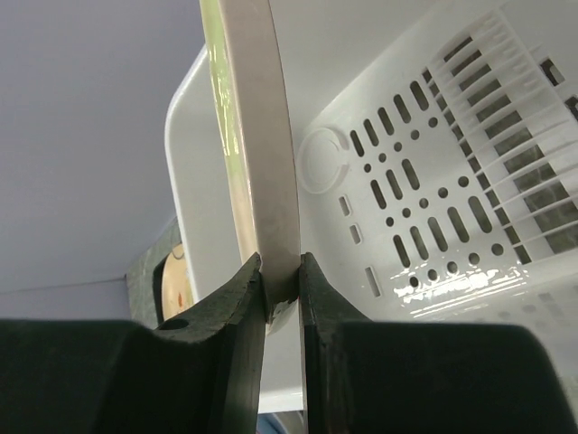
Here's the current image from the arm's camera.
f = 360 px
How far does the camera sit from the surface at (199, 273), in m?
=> 0.299 m
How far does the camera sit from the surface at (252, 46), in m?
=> 0.102 m
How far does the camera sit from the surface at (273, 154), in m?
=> 0.110 m
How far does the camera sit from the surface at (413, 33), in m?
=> 0.306 m
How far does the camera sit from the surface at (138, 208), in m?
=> 0.646 m
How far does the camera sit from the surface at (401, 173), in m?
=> 0.317 m
